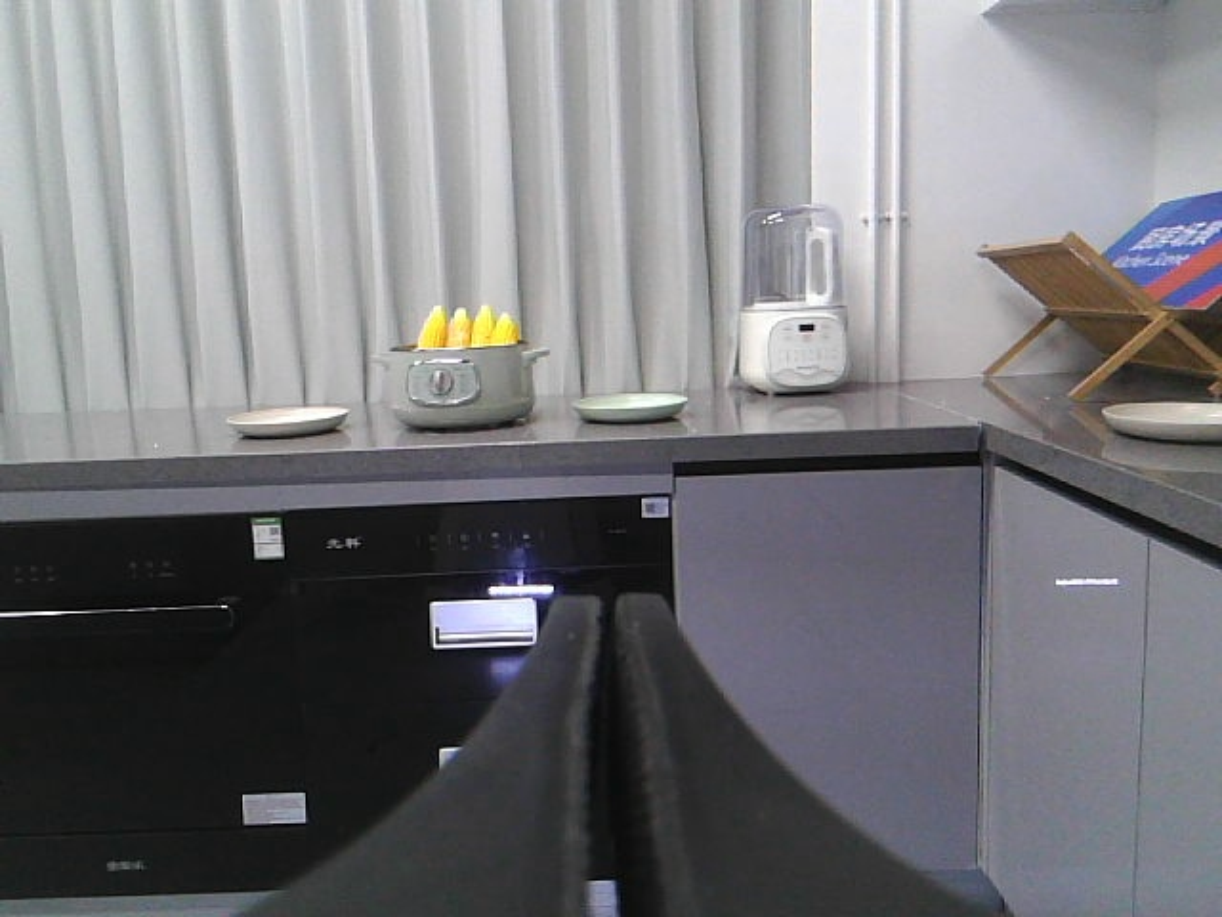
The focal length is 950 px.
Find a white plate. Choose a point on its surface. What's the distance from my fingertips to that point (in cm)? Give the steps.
Where the fingertips would meet: pixel (611, 667), depth: about 12.0 cm
White plate: pixel (634, 405), depth: about 157.1 cm
Ahead = object depth - fingertip depth = 157.1 - 12.0 = 145.1 cm
Right of the fingertips: about 4.0 cm
Down from the fingertips: about -6.8 cm
Total distance = sqrt(ahead^2 + right^2 + down^2) = sqrt(145.1^2 + 4.0^2 + (-6.8)^2) = 145.3 cm
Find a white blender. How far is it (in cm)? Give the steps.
Position in the image: (791, 323)
Edges: (793, 207), (793, 390)
Apparent size = 390 - 207 = 183 px
True size: about 35.4 cm
Depth = focal length * true size / apparent size = 950 * 35.4 / 183 = 183.8 cm
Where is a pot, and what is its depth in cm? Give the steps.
Position in the image: (440, 386)
Edges: (383, 388), (532, 383)
Apparent size = sqrt((532 - 383)^2 + (388 - 383)^2) = 149 px
True size: about 24.5 cm
Depth = focal length * true size / apparent size = 950 * 24.5 / 149 = 156.2 cm
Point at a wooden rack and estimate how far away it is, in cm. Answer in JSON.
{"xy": [1083, 291], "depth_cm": 168.2}
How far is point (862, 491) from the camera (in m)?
1.427
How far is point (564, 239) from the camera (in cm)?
196.6
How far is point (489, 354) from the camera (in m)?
1.519
